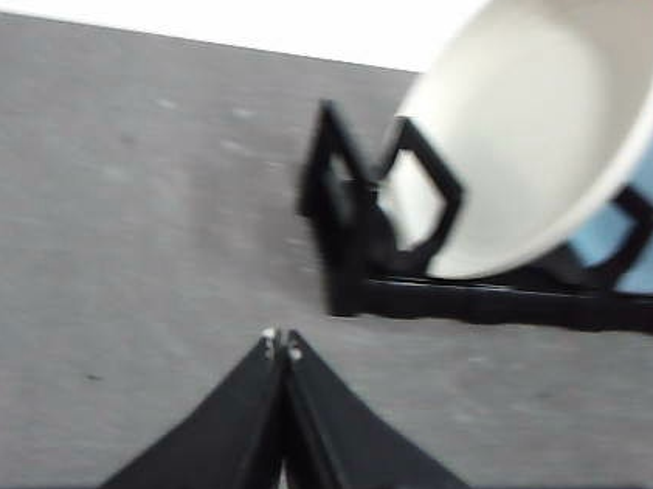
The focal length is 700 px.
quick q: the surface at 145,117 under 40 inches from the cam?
yes

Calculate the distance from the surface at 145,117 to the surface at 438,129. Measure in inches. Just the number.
8.9

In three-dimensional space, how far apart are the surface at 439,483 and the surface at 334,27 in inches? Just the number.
29.5

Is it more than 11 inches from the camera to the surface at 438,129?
yes

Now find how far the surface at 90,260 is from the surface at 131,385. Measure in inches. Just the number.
3.7

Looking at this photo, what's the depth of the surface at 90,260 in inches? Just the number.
14.4

